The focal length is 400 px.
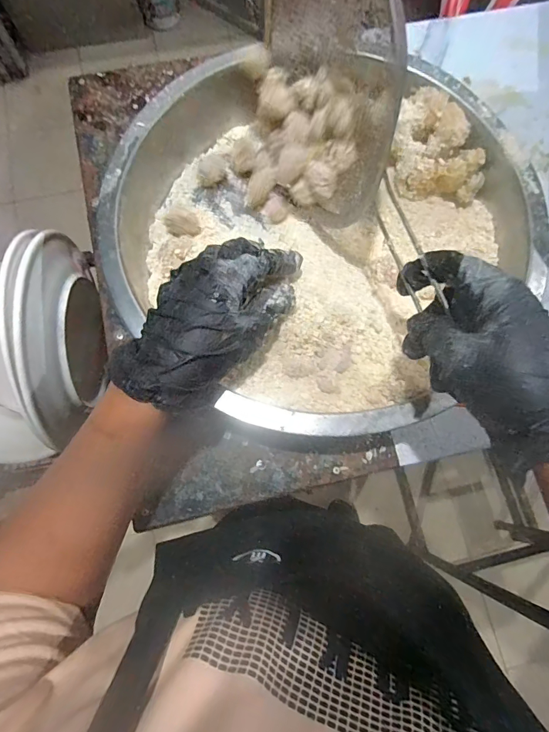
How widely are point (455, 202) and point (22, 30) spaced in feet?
6.938

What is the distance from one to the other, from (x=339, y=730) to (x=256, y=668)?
44 mm

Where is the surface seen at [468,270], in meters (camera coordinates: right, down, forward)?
(0.110, -0.054, 0.225)

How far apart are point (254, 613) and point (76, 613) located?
0.480 feet

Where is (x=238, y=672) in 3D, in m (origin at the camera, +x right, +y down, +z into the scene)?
(-0.017, 0.139, 0.180)

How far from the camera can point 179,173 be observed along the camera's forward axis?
441 millimetres

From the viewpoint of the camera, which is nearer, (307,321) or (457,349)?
(457,349)

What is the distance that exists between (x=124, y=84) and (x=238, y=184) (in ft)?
0.624

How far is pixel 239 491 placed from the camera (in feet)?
1.183

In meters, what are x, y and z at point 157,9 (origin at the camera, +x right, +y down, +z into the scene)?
(-0.485, -1.480, 1.698)

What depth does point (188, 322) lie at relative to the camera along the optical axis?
25.8 cm

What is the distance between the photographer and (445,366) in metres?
0.219

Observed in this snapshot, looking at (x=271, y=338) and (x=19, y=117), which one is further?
(x=19, y=117)

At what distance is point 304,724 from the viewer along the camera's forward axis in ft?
0.562

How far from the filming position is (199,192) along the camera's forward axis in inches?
17.30

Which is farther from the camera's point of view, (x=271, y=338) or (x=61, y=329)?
(x=61, y=329)

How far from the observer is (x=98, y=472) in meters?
0.262

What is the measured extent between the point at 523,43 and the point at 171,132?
0.458 meters

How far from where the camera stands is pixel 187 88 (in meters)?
0.381

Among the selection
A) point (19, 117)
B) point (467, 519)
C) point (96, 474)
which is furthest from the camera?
point (19, 117)

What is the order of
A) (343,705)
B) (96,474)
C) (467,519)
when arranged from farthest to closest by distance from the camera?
(467,519) > (96,474) > (343,705)

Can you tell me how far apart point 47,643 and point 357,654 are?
0.180 m

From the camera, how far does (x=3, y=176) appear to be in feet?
5.193
